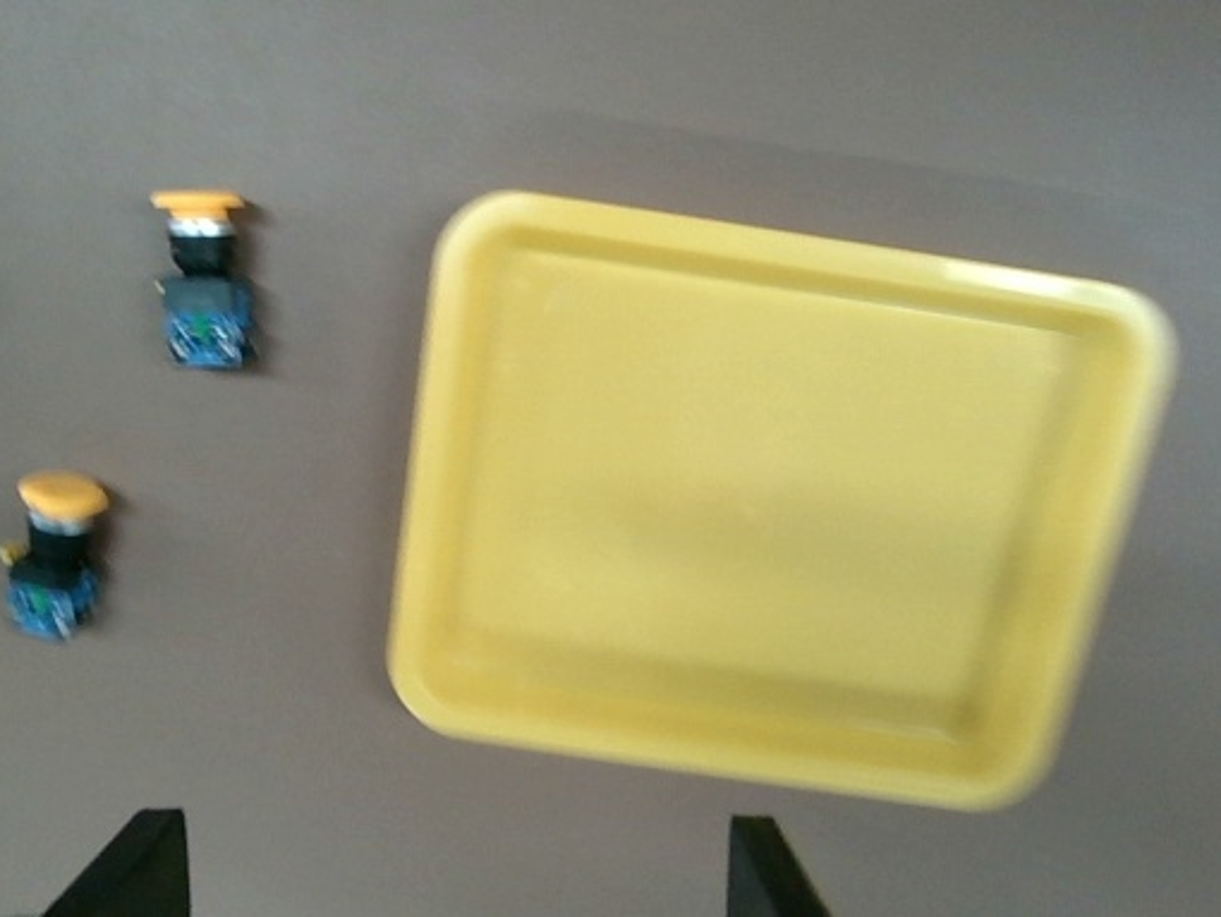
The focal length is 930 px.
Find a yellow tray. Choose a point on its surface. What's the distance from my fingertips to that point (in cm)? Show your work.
Where the fingertips would meet: at (469, 839), depth ≈ 16.4 cm
Yellow tray: at (772, 503), depth ≈ 46.3 cm
Ahead = object depth - fingertip depth = 46.3 - 16.4 = 29.9 cm
Right of the fingertips ≈ 13.1 cm
Down from the fingertips ≈ -5.9 cm
Straight-line distance = sqrt(ahead^2 + right^2 + down^2) = sqrt(29.9^2 + 13.1^2 + (-5.9)^2) = 33.2 cm
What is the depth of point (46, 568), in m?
0.46
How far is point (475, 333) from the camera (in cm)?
43.8
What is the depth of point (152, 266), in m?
0.45
